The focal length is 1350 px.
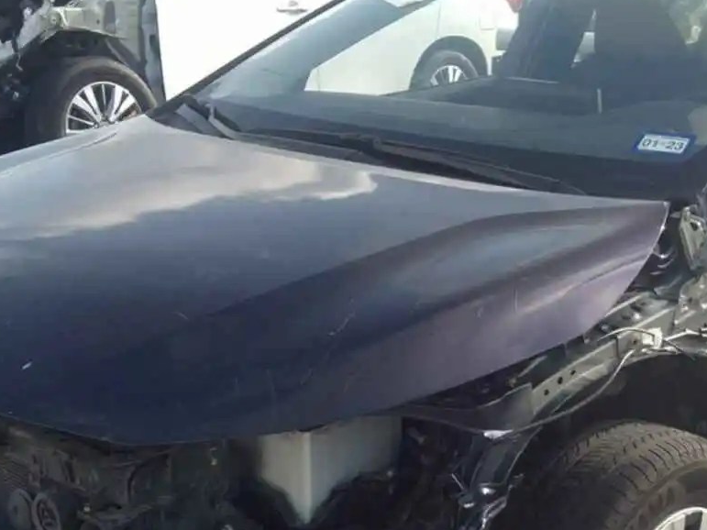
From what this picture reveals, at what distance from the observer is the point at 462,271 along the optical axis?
2466mm

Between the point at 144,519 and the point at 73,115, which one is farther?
the point at 73,115

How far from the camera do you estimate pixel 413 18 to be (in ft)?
13.0

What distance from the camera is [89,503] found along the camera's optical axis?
236cm

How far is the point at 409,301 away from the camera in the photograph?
7.80 feet

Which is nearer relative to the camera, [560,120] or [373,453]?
[373,453]

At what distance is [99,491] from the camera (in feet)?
7.64

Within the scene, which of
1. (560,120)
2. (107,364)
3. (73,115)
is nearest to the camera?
(107,364)

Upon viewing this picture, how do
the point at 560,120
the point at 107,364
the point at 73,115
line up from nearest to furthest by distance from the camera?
the point at 107,364
the point at 560,120
the point at 73,115

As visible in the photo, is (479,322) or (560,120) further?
(560,120)

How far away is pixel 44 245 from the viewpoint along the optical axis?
109 inches

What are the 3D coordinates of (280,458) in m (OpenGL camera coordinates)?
(-0.13, -0.34, -2.36)

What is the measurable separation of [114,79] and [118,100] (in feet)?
0.46

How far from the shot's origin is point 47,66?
8563mm

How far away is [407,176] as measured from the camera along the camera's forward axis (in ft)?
9.91

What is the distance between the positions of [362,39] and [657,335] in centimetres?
164

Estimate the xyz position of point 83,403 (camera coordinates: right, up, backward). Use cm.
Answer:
(-44, -23, -223)

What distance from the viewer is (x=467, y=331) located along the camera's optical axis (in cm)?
234

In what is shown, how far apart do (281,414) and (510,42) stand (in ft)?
6.28

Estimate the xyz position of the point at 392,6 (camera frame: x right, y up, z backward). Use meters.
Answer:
(0.12, 0.75, -4.04)

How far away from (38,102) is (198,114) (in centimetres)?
485

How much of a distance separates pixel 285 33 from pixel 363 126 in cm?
86

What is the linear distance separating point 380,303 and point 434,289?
0.35 feet
